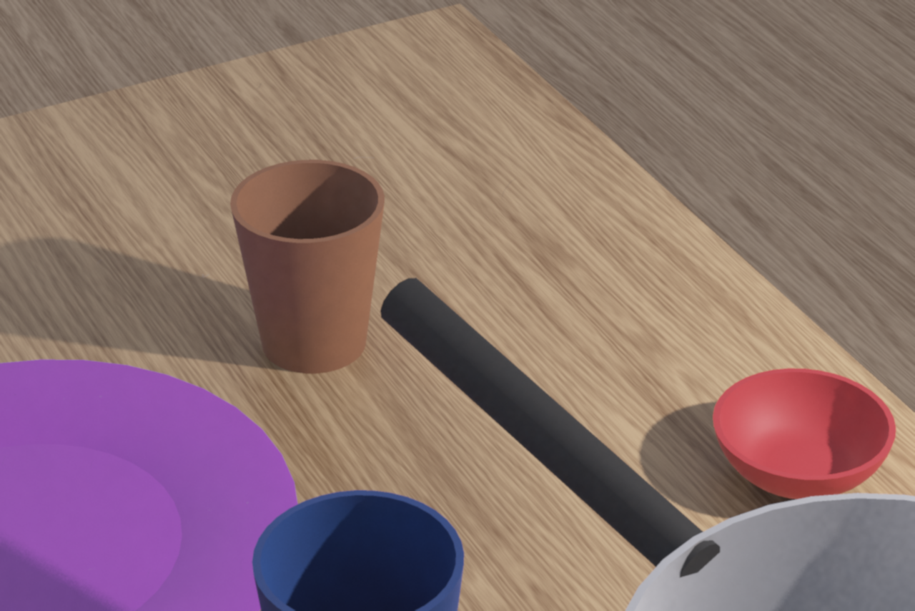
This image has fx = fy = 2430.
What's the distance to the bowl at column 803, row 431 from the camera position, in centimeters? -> I'd estimate 112.0 centimetres.
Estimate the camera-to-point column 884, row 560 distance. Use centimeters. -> Its depth is about 92.4 centimetres.
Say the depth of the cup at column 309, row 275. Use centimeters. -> Around 112.4 centimetres.
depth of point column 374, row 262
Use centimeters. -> It's roughly 114.9 centimetres from the lens.
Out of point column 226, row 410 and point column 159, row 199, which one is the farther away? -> That would be point column 159, row 199.
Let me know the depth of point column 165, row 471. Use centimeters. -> Close to 109.6 centimetres.
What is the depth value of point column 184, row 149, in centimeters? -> 133.5 centimetres.
